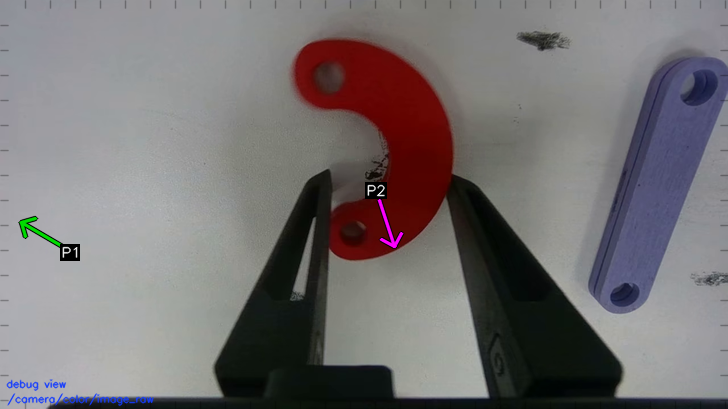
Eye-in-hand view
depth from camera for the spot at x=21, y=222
about 136 mm
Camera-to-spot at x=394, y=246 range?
about 123 mm
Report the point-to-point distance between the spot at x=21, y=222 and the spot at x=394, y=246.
about 139 mm
